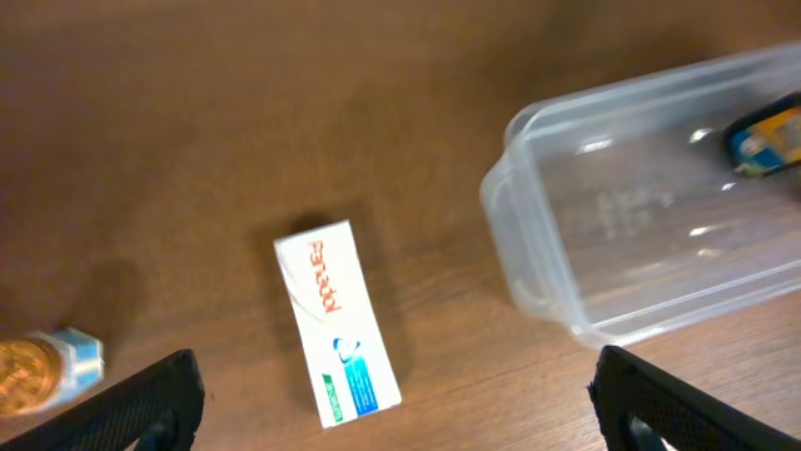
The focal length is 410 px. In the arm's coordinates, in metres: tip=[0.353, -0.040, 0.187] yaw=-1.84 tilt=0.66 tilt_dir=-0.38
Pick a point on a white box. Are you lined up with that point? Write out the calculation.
White box: at (354, 386)
Going straight down, the gripper lands at: (377, 331)
Offset right in the image ≈ -0.013 m
Offset up in the image ≈ -0.033 m
Image right, in the arm's axes = (cos(yaw), sin(yaw)) = (cos(-1.84), sin(-1.84)) = (-0.266, -0.964)
Image up, in the arm's axes = (-sin(yaw), cos(yaw)) = (0.964, -0.266)
Move = offset right × image right + offset up × image up = -0.013 × (-0.266, -0.964) + (-0.033) × (0.964, -0.266) = (-0.028, 0.021) m
Goal = tip + move = (0.353, -0.040) + (-0.028, 0.021) = (0.325, -0.019) m
Length of the move = √((-0.028)² + 0.021²) = 0.035 m
Lined up (within 0.02 m)? 0.035 ≥ 0.02, so no
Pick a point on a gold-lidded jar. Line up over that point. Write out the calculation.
Gold-lidded jar: at (31, 363)
Going straight down, the gripper lands at: (377, 331)
Offset right in the image ≈ -0.183 m
Offset up in the image ≈ -0.016 m
Image right, in the arm's axes = (cos(yaw), sin(yaw)) = (cos(-1.84), sin(-1.84)) = (-0.266, -0.964)
Image up, in the arm's axes = (-sin(yaw), cos(yaw)) = (0.964, -0.266)
Move = offset right × image right + offset up × image up = -0.183 × (-0.266, -0.964) + (-0.016) × (0.964, -0.266) = (0.033, 0.181) m
Goal = tip + move = (0.353, -0.040) + (0.033, 0.181) = (0.386, 0.141) m
Length of the move = √(0.033² + 0.181²) = 0.184 m
Lined up before moving (within 0.02 m)? 0.184 ≥ 0.02, so no
